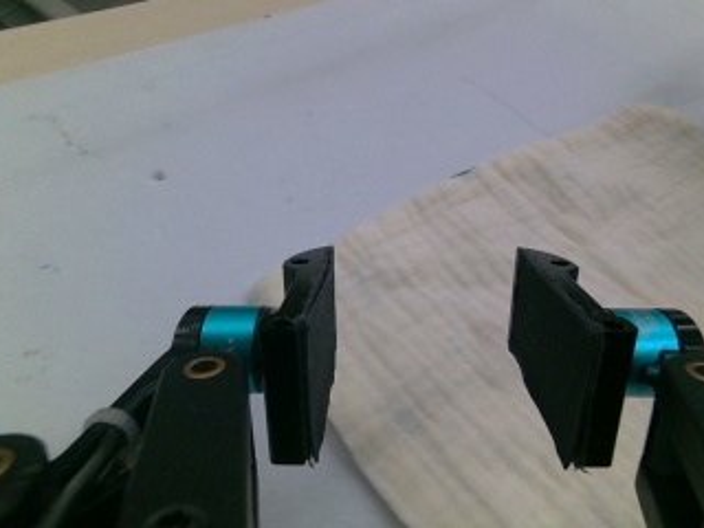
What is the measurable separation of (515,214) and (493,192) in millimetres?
16

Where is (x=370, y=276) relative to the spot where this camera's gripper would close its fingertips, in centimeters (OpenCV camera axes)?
(-0.8, -0.2, 8.6)

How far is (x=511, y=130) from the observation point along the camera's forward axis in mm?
269

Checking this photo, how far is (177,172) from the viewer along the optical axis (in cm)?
21.8

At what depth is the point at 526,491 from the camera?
15.7 cm

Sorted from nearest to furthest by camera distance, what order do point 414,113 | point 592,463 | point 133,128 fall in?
point 592,463
point 133,128
point 414,113

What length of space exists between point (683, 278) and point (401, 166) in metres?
0.147

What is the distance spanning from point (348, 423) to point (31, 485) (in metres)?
0.119

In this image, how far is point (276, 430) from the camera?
78 millimetres

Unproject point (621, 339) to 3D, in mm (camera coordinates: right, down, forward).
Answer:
(41, 12, 70)

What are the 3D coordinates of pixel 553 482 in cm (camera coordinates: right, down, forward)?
(6.9, 7.5, 16.0)

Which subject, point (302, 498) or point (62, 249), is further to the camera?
point (62, 249)

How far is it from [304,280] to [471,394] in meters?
0.110

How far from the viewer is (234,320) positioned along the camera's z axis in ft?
0.266

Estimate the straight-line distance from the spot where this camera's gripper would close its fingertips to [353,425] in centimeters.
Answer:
7.1

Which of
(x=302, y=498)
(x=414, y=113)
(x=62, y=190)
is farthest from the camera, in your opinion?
(x=414, y=113)

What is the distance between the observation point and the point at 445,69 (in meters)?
0.295

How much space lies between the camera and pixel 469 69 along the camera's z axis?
11.79 inches

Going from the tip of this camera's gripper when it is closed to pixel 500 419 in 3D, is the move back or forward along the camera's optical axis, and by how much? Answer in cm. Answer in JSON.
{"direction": "forward", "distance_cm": 5.8}

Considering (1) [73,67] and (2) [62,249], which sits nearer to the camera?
(2) [62,249]

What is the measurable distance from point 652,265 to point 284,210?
0.177m

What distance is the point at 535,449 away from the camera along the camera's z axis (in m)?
0.166

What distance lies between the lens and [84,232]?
195 millimetres

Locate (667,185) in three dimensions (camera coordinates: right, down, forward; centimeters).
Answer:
(18.0, -4.4, 26.0)

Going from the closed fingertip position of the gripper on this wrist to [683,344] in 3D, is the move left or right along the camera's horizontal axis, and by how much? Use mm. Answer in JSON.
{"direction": "right", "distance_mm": 38}

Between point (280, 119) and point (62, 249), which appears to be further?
point (280, 119)

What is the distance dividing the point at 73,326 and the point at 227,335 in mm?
121
